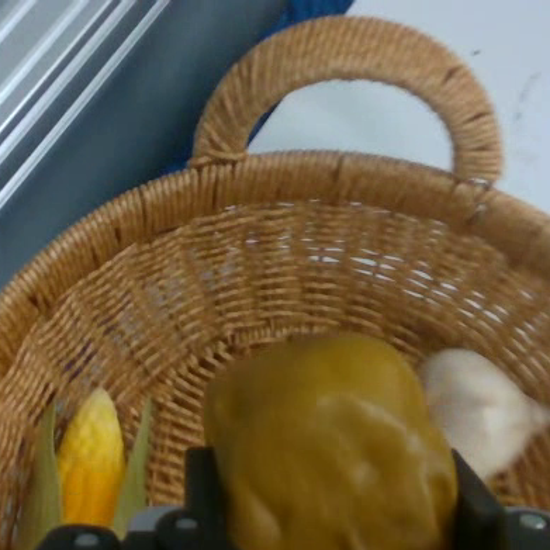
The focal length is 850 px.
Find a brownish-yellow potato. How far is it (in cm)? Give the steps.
Location: (336, 471)
Edge pixels: (223, 486), (455, 473)
Apparent span = √((455 - 223)² + (486 - 473)²) = 232 px
Physical span ≈ 4.2 cm
Distance from the camera = focal length · physical span / apparent span = 850 · 4.2 / 232 = 15.4 cm
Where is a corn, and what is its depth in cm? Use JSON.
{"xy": [93, 456], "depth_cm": 33.7}
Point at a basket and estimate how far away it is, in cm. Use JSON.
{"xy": [196, 282], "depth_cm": 36.7}
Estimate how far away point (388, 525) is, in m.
0.149
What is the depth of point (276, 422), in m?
0.156
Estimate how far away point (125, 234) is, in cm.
35.2
